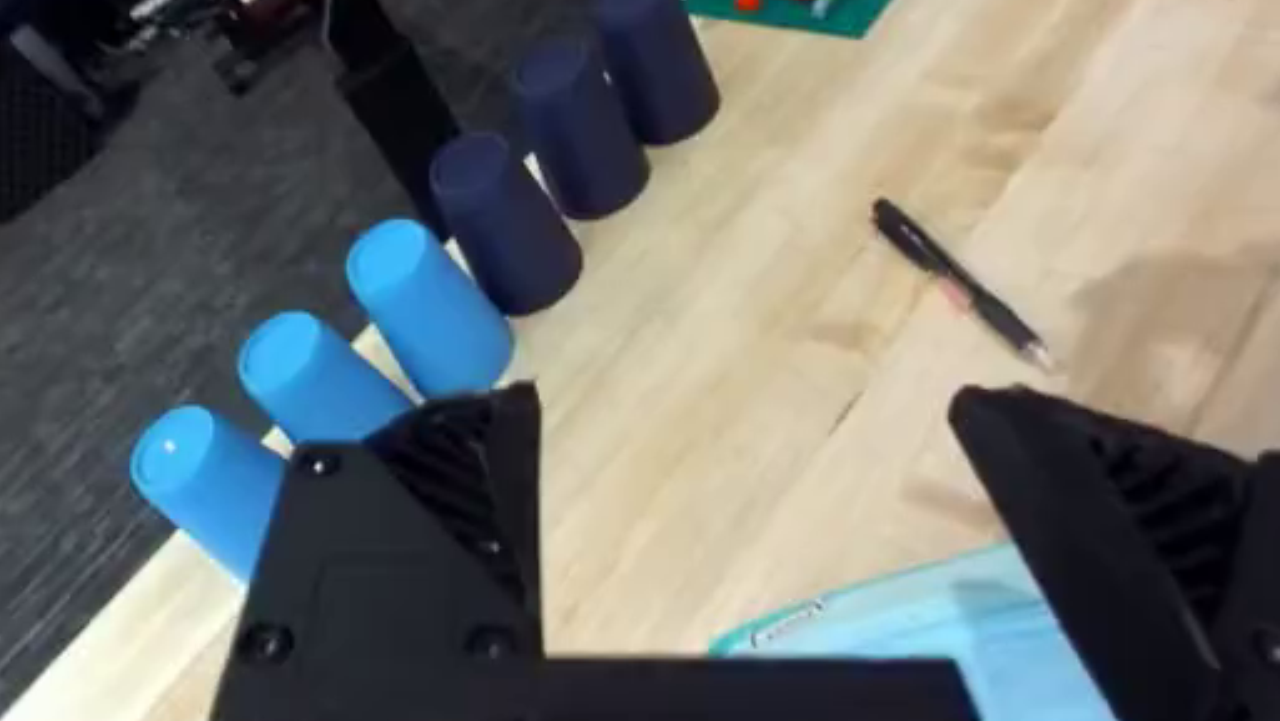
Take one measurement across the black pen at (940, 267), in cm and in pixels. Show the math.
Physical size ≈ 13.5 cm
Opposite edges: (874, 206), (1053, 370)
Size in pixels = √((1053 - 874)² + (370 - 206)²) = 243 px
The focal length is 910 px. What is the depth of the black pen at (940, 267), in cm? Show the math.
Depth = focal length · physical size / size in pixels = 910 · 13.5 / 243 = 50.6 cm
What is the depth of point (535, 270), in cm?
57.1
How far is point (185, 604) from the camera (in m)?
0.551
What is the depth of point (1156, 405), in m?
0.417
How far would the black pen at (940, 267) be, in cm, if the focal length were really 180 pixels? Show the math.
Depth = focal length · physical size / size in pixels = 180 · 13.5 / 243 = 10.0 cm
